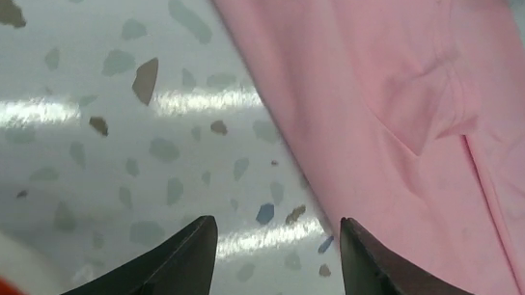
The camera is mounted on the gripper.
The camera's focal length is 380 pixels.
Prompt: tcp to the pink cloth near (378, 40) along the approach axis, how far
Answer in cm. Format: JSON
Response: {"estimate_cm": 17.0}

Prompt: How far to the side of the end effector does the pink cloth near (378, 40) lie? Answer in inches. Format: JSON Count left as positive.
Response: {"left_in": -2.7}

